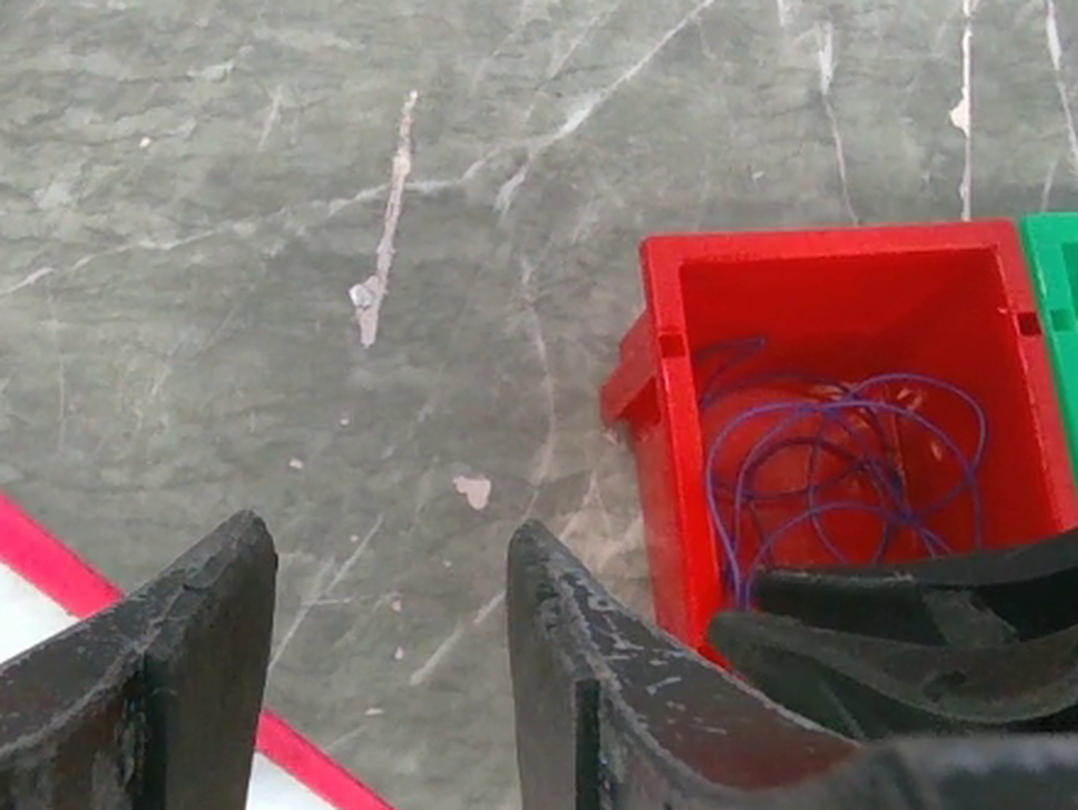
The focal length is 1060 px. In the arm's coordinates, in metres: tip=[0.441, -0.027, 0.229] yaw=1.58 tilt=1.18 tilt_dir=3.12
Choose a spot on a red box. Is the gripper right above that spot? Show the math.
Red box: pixel (869, 303)
Spot straight below the gripper: (369, 650)
Error right in the picture ≈ 0.166 m
Error up in the picture ≈ 0.114 m
Picture right, in the arm's axes = (cos(yaw), sin(yaw)) = (cos(1.58), sin(1.58)) = (-0.009, 1.000)
Picture up, in the arm's axes = (-sin(yaw), cos(yaw)) = (-1.000, -0.009)
Move = error right × picture right + error up × picture up = 0.166 × (-0.009, 1.000) + 0.114 × (-1.000, -0.009) = (-0.115, 0.165) m
Target = tip + move = (0.441, -0.027) + (-0.115, 0.165) = (0.326, 0.138) m
Distance to move = √((-0.115)² + 0.165²) = 0.201 m
Lined up (within 0.02 m)? 0.201 ≥ 0.02, so no
